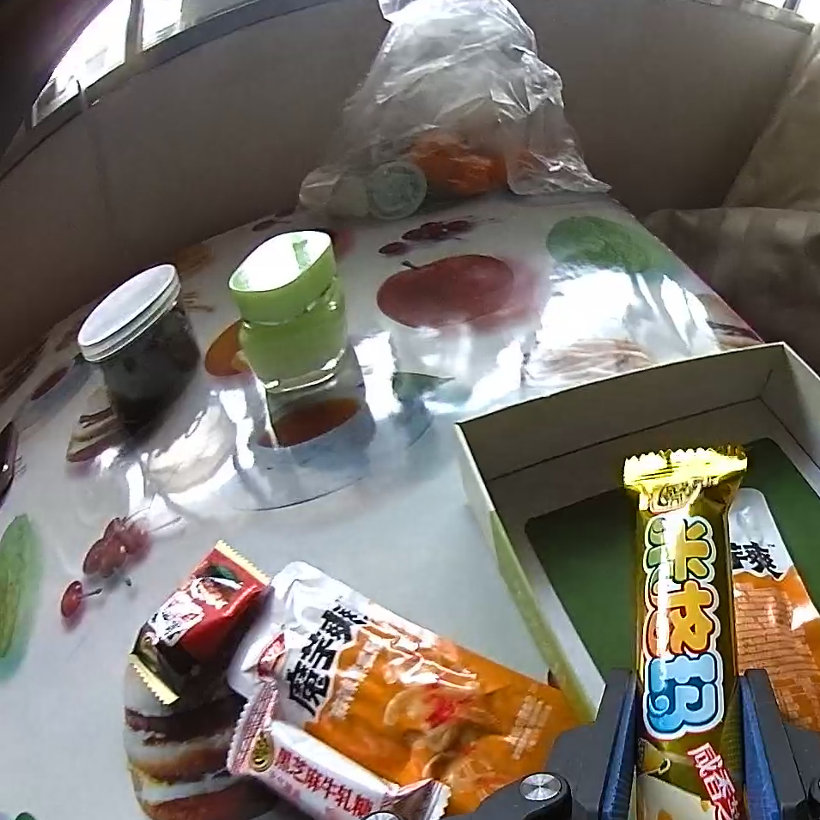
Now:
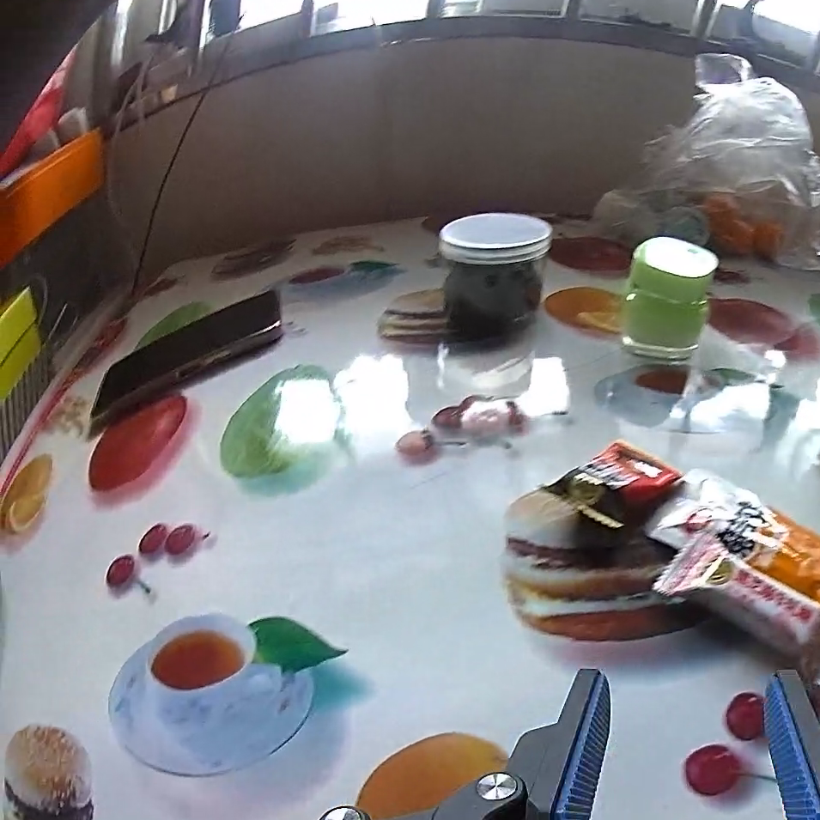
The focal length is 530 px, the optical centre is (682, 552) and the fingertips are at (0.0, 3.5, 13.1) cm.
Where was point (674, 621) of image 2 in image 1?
[256, 802]
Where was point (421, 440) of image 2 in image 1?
[74, 595]
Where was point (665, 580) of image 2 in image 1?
[233, 755]
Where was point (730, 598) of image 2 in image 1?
[277, 789]
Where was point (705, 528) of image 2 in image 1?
[274, 669]
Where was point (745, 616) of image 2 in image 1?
[303, 809]
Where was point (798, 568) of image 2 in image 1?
[383, 714]
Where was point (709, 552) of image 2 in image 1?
[265, 714]
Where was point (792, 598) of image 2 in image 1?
[345, 783]
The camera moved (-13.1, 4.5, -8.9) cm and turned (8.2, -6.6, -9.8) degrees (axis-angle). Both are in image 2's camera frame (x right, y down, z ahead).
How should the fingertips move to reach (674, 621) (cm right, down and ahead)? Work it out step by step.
Same point in image 1: (256, 802)
Lens distortion: too large to triangulate
Depth ≈ 20.5 cm
Right of the camera = (x - centre x) × depth / focal length = (674 - 682) × 20.5 / 530 = -0.3 cm
Down from the camera = (y - centre y) × depth / focal length = (621 - 552) × 20.5 / 530 = 2.7 cm
Offset = (right, down, depth) - fingertips = (-0.3, 2.7, 20.5) - (0.0, 3.5, 13.1) = (-0.3, -0.8, 7.4) cm
Would the fingertips close on that exact spot? no
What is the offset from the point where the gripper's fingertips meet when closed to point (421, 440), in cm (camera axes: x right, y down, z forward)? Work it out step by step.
Same point in image 1: (74, 595)
Lens distortion: too large to triangulate
Depth ≈ 22.9 cm
Right of the camera ≈ -12.6 cm
Down from the camera ≈ -5.4 cm
Offset = (right, down, depth) - fingertips = (-12.6, -5.4, 22.9) - (0.0, 3.5, 13.1) = (-12.6, -8.9, 9.8) cm
Would the fingertips close on that exact spot? no
